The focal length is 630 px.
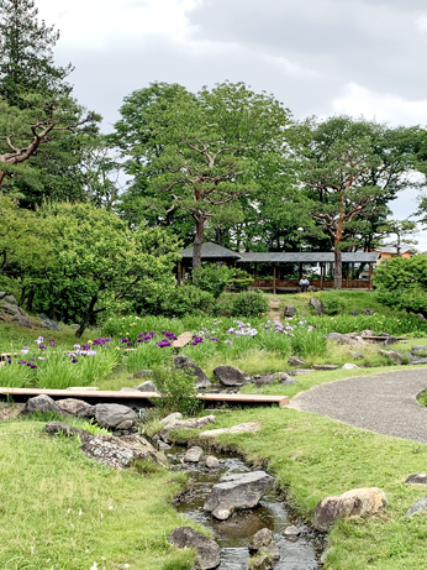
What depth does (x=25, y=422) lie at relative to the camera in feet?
25.8

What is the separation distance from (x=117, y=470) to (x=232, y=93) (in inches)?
1247

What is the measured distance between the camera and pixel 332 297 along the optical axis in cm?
3121

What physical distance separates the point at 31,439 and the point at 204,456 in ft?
7.20

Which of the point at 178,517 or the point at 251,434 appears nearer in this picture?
the point at 178,517

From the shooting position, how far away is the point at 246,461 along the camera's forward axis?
7631mm

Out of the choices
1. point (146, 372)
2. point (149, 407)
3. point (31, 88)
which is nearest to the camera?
point (149, 407)

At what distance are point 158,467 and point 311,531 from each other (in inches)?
86.5

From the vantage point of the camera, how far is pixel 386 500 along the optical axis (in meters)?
5.28

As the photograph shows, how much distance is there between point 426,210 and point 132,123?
17879 mm

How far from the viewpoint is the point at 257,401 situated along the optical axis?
10.1 metres

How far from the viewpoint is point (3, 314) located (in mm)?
20645

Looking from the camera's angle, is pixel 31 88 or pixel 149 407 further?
pixel 31 88

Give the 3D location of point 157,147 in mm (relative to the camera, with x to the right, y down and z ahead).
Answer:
(-3035, -7365, 34170)

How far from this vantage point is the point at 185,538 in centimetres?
514

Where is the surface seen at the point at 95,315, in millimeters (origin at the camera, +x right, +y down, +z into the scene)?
(-4021, 1055, 21260)

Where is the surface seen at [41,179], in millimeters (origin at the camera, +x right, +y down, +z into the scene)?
(-7516, -4567, 27462)

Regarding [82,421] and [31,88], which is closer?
[82,421]

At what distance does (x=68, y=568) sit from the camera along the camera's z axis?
454 cm

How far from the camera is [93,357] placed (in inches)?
468

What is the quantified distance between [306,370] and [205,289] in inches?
507

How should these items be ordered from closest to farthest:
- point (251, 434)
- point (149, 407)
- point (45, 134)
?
point (251, 434) → point (149, 407) → point (45, 134)

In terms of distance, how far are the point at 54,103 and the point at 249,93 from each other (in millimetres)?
18488
